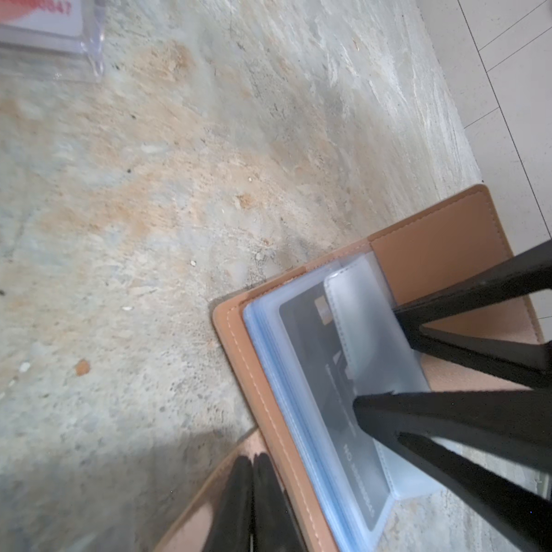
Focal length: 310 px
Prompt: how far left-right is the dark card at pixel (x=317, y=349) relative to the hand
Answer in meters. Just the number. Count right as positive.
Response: +0.025

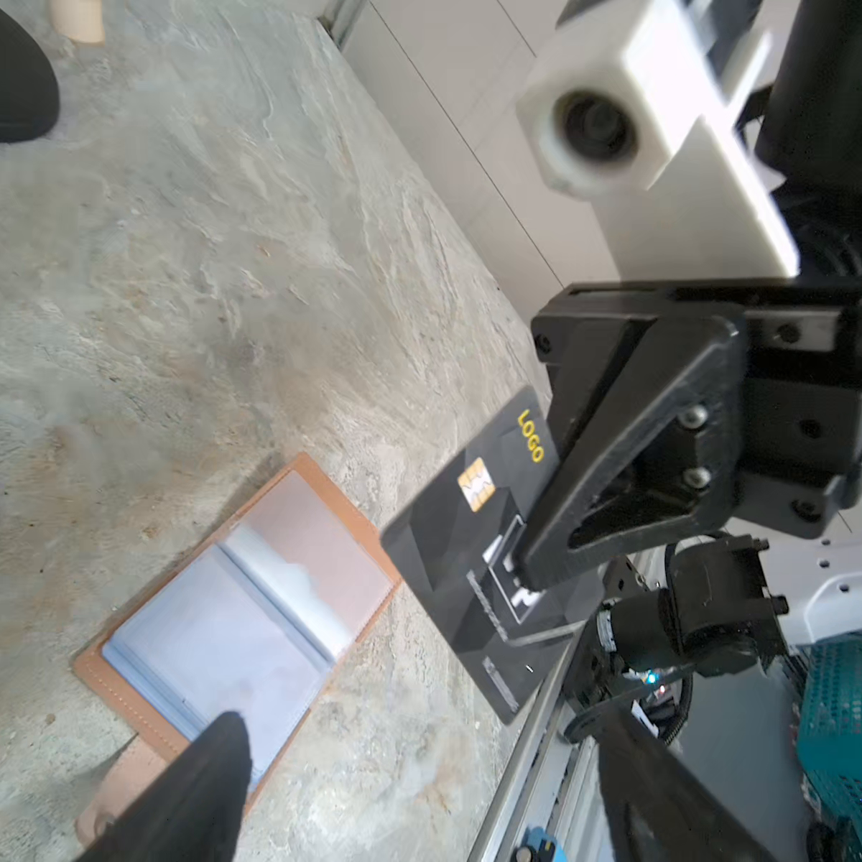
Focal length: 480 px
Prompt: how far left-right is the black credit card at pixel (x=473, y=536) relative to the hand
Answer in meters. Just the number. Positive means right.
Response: +0.012

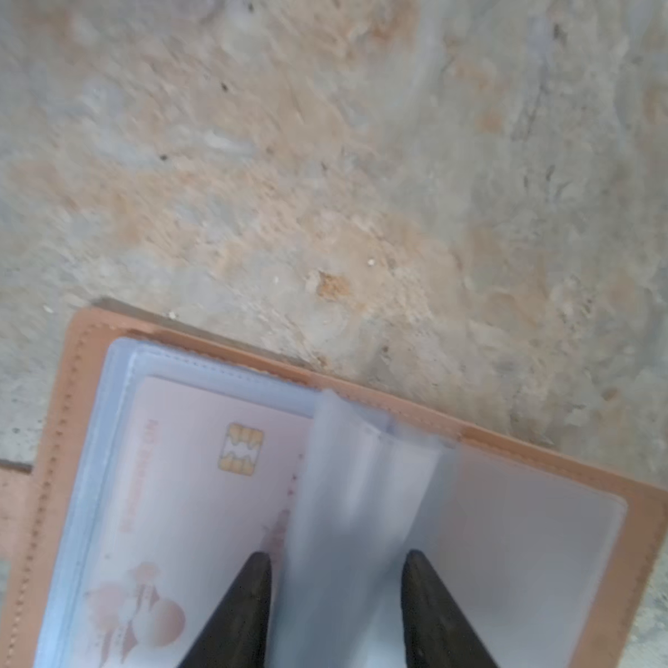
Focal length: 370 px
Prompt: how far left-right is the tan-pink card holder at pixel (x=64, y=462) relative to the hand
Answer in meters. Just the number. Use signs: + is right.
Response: -0.069

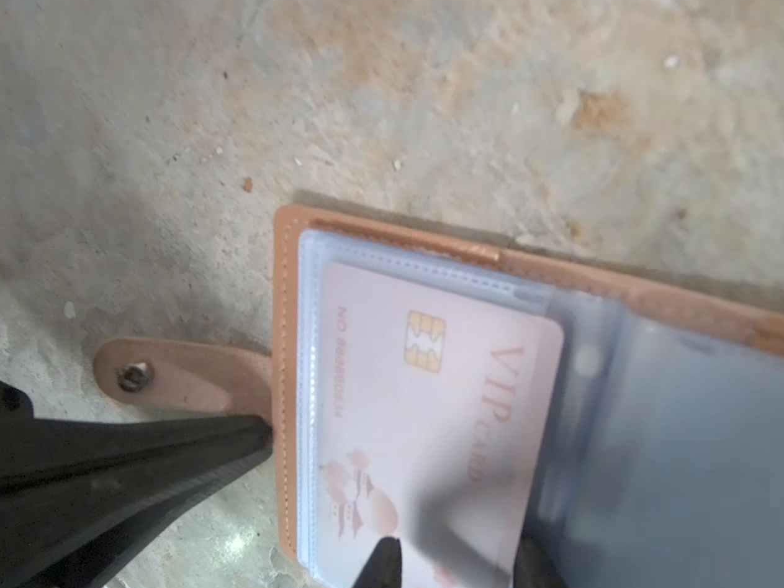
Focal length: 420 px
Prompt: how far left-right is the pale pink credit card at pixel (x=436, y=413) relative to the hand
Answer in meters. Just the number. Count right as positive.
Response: -0.005

